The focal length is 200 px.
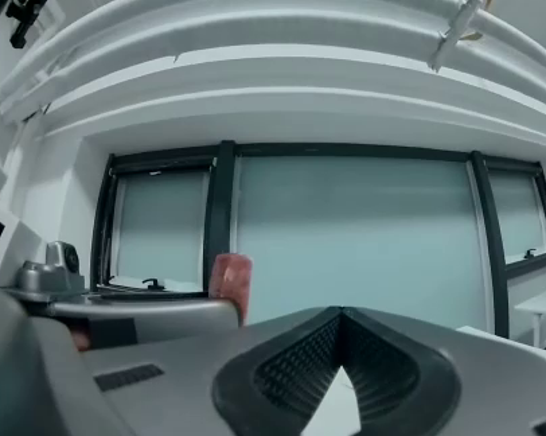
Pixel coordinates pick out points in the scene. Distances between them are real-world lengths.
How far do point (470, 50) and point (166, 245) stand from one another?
1.90 metres

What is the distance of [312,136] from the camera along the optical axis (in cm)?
105.6

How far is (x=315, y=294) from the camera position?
39.70 inches

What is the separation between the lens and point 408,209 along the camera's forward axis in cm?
99.5

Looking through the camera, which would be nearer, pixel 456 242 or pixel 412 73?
pixel 412 73

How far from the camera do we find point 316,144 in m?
1.11

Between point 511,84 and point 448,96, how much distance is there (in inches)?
15.92

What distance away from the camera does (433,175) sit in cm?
100.0

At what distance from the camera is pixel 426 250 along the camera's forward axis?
92.9cm

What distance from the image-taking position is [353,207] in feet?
3.47

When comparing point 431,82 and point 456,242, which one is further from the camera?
point 456,242

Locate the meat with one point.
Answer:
(230, 279)

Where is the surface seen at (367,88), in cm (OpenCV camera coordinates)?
(44.4, -67.2, 84.2)

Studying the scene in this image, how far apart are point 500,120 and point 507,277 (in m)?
1.07

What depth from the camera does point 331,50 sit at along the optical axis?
0.75 meters

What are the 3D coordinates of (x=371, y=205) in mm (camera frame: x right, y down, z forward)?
(547, -71, 1040)

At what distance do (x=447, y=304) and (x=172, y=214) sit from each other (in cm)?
171.2
